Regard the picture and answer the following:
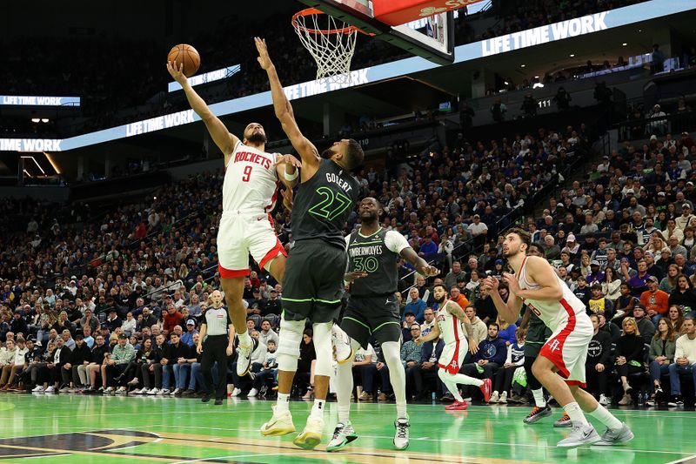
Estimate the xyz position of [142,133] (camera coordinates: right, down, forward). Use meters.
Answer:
(-10.48, -5.01, 38.34)

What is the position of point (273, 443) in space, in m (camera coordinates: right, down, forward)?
(-0.64, 1.81, 6.45)

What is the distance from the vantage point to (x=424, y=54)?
1066 centimetres

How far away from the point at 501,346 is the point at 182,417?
221 inches

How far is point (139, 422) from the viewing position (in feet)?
28.6

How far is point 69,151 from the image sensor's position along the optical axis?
42.5 meters

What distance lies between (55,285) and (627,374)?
908 inches

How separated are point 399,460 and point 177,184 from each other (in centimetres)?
3243

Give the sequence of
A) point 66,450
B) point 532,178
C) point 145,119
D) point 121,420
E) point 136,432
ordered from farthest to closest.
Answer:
point 145,119
point 532,178
point 121,420
point 136,432
point 66,450

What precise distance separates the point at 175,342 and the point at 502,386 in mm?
7356

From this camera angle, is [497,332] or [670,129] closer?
[497,332]

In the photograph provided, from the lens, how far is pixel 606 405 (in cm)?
1127

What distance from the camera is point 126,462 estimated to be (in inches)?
208

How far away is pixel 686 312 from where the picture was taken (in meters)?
11.8

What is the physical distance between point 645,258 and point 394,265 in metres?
7.90

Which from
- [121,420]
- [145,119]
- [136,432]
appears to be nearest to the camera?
[136,432]

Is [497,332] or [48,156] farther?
[48,156]

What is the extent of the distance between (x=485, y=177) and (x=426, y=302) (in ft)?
23.9

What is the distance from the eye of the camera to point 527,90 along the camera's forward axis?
28.0 m

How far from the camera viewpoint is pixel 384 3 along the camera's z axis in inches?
379

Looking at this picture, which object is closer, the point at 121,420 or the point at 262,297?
the point at 121,420

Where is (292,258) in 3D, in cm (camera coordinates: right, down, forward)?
(-44, 21, 598)

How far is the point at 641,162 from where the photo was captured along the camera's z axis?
1841cm
